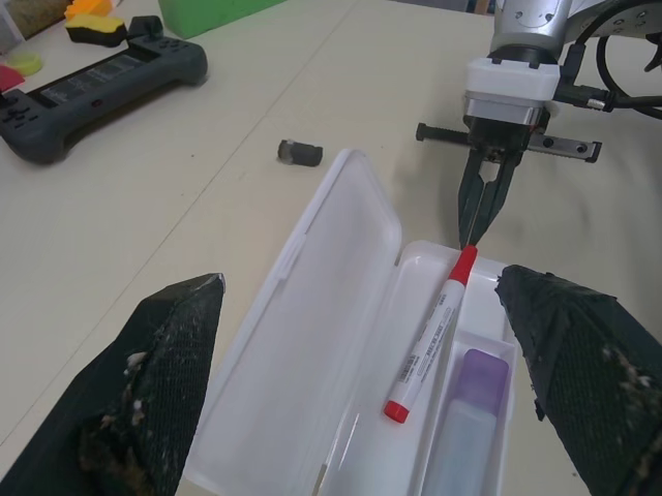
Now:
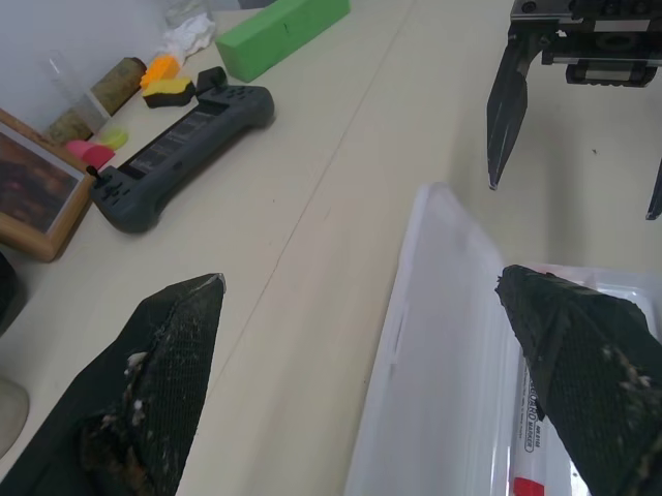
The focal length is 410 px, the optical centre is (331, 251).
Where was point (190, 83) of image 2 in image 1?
[122, 25]
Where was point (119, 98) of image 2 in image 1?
[37, 23]
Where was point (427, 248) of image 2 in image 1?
[326, 197]
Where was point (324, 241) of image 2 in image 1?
[238, 197]
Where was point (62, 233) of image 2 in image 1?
out of view
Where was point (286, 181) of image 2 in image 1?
[209, 138]
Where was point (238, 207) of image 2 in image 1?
[156, 154]
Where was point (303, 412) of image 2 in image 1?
hidden
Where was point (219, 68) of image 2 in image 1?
[156, 18]
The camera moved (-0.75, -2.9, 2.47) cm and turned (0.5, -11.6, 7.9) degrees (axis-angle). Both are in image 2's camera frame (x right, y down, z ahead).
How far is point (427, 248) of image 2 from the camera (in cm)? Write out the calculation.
In image 1: (326, 197)
Lens distortion: small
Corrected for the turn = (326, 197) rotated by (-0.5, 11.6, -7.9) degrees = (402, 195)
Parallax in y = 195 - 248 = -53 px
Pixels from centre = 195 - 251 = -56 px
Depth = (focal length · move down - pixels from centre · move ahead) / parallax = (410 · (-2.9) - (-56) · 2.47) / (-53) = (-1189 - (-138.32)) / (-53) = -1050.68 / (-53) = 19.8 cm
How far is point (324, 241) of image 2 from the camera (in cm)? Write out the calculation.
In image 1: (238, 197)
Lens distortion: small
Corrected for the turn = (238, 197) rotated by (-0.5, 11.6, -7.9) degrees = (316, 209)
Parallax in y = 209 - 241 = -32 px
Pixels from centre = 209 - 251 = -42 px
Depth = (focal length · move down - pixels from centre · move ahead) / parallax = (410 · (-2.9) - (-42) · 2.47) / (-32) = (-1189 - (-103.74)) / (-32) = -1085.26 / (-32) = 33.9 cm
